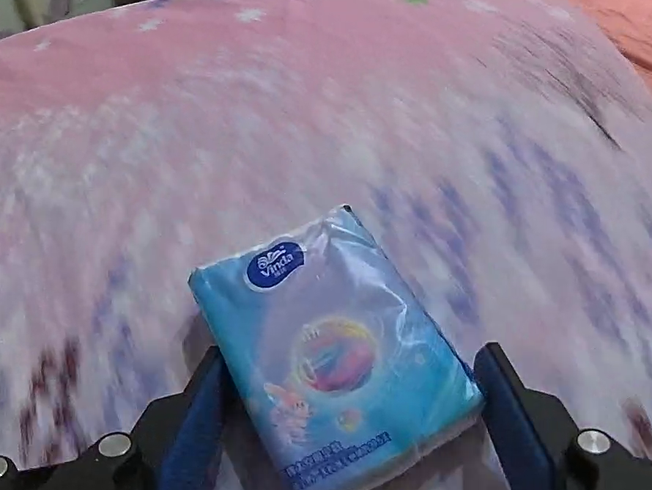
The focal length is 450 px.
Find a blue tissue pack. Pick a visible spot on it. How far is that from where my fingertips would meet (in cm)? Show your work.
Where the fingertips would meet: pixel (360, 365), depth: about 12.9 cm
Blue tissue pack: pixel (351, 384), depth: about 10.1 cm
Forward = object depth - fingertip depth = 10.1 - 12.9 = -2.8 cm
Right of the fingertips: about -0.2 cm
Down from the fingertips: about -0.3 cm
Total distance = sqrt(forward^2 + right^2 + down^2) = sqrt((-2.8)^2 + (-0.2)^2 + (-0.3)^2) = 2.8 cm
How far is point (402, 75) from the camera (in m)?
0.225
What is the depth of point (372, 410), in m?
0.097
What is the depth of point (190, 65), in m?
0.241
